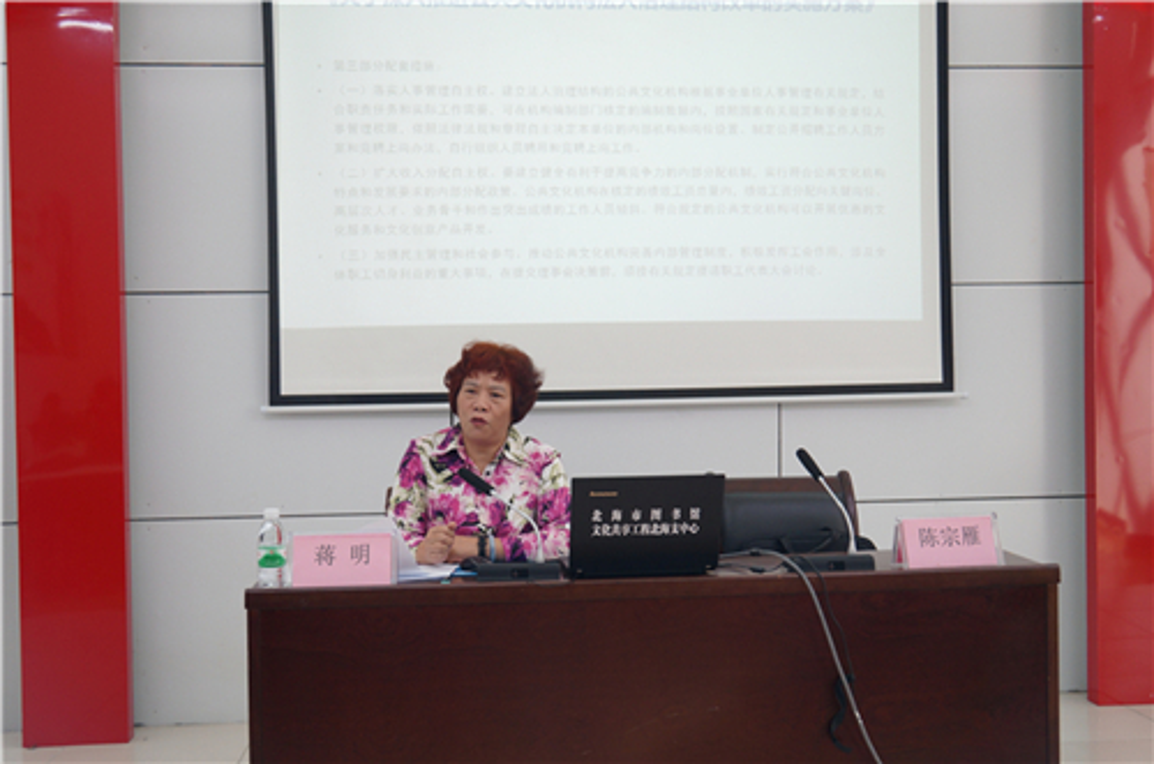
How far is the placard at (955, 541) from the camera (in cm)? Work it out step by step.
Endpoints: (894, 544), (999, 540)
True size ≈ 23.6 cm
Apparent size = √((999 - 894)² + (544 - 540)²) = 105 px
Focal length ≈ 1250 px
Depth = focal length × true size / apparent size = 1250 × 23.6 / 105 = 281.0 cm
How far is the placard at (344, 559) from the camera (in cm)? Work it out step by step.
Endpoints: (291, 561), (396, 559)
True size ≈ 22.6 cm
Apparent size = √((396 - 291)² + (561 - 559)²) = 105 px
Depth = focal length × true size / apparent size = 1250 × 22.6 / 105 = 269.0 cm
